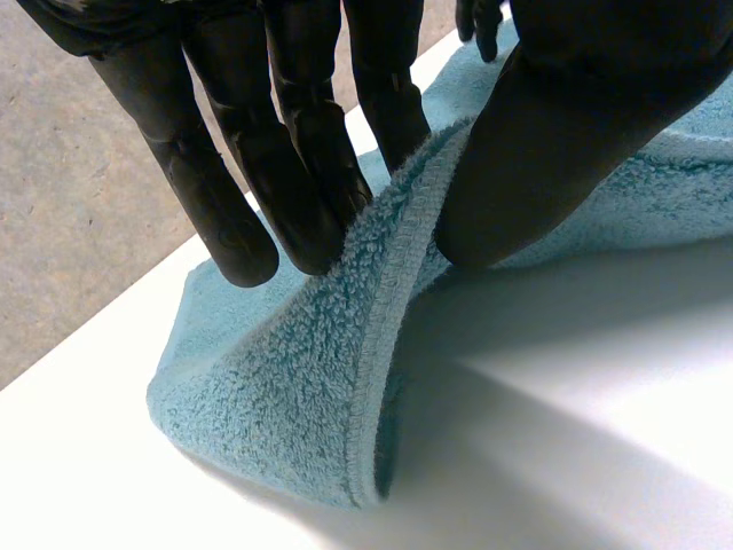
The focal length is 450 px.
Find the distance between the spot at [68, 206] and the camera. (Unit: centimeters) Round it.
Approx. 59 cm.
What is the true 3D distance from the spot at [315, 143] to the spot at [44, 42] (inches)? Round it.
Approx. 24 in.
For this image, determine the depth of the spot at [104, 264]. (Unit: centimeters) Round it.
Approx. 62 cm.
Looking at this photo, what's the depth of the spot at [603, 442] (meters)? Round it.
Approx. 0.19 m.
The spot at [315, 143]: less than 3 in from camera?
No.
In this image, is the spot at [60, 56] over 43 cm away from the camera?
Yes.
